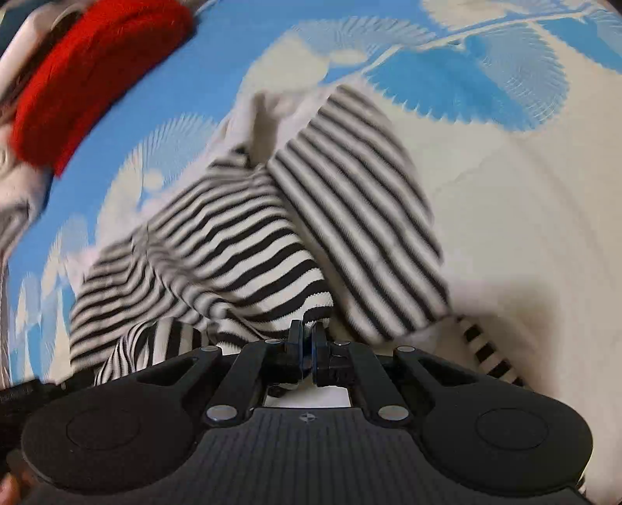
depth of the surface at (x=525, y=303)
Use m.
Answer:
0.160m
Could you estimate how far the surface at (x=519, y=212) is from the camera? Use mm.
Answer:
177mm
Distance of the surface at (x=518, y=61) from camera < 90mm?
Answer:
no
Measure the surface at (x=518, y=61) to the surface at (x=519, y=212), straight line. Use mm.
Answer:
202mm
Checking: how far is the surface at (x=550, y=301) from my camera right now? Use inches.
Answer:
6.0in
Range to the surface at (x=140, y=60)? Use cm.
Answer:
46.1cm
